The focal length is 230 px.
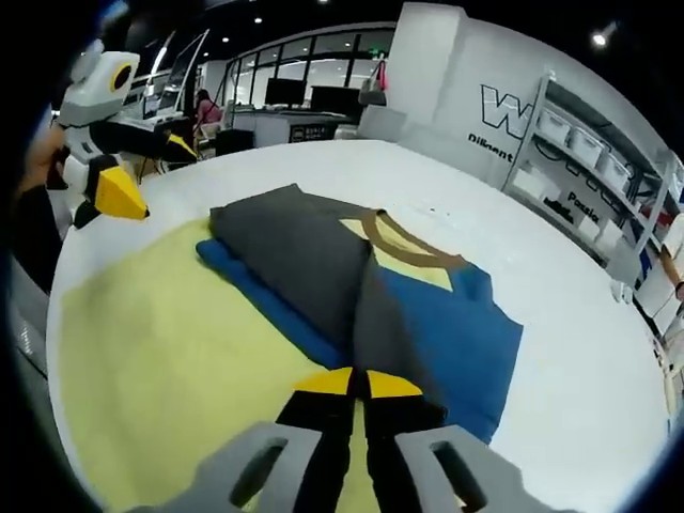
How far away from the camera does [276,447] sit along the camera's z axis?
4.8 cm

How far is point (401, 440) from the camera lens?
0.170ft

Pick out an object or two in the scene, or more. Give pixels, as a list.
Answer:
- collar (405, 244)

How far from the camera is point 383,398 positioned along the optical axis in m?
0.079

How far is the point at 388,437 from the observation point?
57 mm

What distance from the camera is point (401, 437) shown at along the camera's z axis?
54mm

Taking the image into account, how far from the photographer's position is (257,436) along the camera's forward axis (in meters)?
0.048

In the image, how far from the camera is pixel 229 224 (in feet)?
0.604
